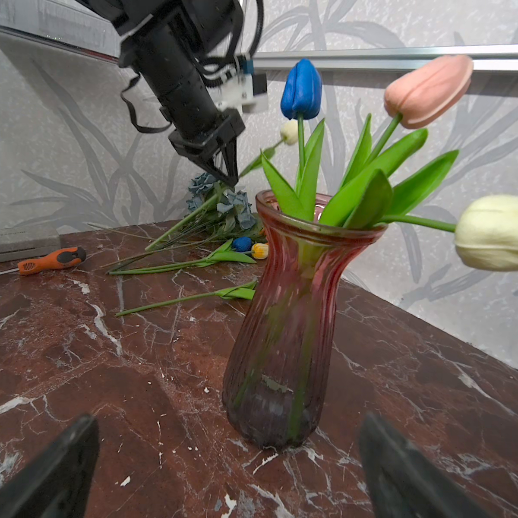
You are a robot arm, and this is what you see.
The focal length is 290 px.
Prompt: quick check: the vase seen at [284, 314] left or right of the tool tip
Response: right

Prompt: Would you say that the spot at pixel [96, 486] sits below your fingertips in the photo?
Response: yes

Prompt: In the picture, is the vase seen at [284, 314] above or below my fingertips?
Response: above

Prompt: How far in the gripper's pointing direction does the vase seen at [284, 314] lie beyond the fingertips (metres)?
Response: 0.128 m

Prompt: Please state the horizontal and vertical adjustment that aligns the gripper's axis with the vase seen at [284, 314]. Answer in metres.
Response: right by 0.049 m and down by 0.053 m

